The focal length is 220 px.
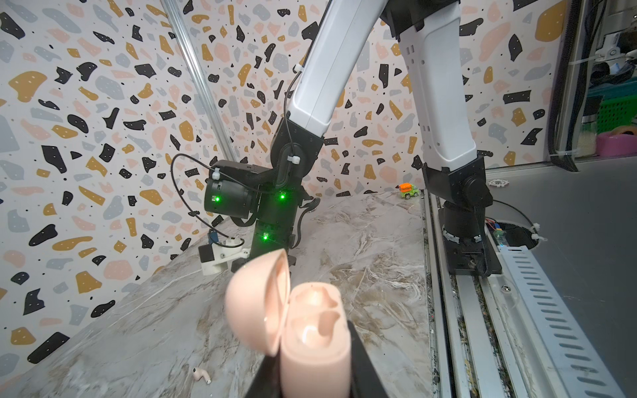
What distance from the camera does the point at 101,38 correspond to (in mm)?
588

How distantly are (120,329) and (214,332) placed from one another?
0.242 metres

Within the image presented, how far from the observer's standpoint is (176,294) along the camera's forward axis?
0.527 metres

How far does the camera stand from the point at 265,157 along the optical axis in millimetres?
907

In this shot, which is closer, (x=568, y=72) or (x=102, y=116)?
(x=568, y=72)

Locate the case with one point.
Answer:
[314,344]

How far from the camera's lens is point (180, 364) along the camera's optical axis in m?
0.352

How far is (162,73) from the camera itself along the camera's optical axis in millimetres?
722

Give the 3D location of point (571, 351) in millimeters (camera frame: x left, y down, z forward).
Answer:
(-270, 138, 234)

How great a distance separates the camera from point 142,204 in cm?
65.6

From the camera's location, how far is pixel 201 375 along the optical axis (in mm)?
322

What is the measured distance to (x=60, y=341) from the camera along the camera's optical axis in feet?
1.610

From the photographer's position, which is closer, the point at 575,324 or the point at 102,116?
the point at 575,324

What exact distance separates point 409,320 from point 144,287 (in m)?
0.652

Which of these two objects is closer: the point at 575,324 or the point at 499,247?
the point at 575,324

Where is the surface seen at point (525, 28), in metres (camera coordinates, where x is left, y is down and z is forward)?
(-0.474, -0.383, 0.503)

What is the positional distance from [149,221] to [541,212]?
0.957 meters

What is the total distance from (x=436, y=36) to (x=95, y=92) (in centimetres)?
77.3
